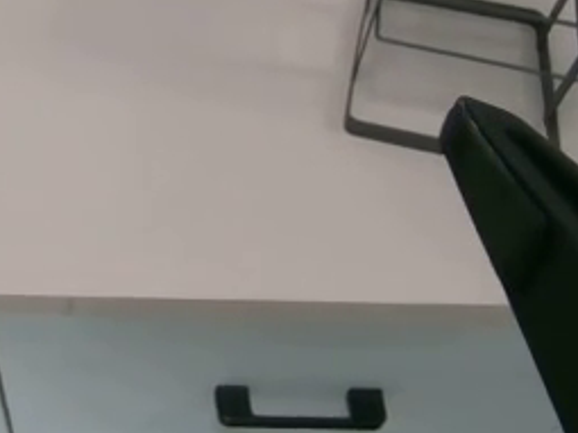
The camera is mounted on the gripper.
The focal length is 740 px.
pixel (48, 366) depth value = 389 mm
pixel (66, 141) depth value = 387 mm
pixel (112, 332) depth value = 370 mm
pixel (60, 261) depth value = 335 mm
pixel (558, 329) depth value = 110 mm
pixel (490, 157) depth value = 124 mm
